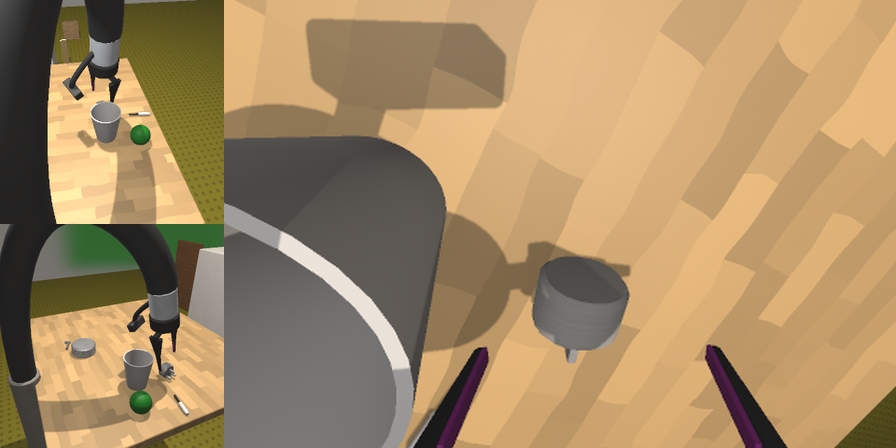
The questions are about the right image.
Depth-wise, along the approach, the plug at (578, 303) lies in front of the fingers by 1.2cm.
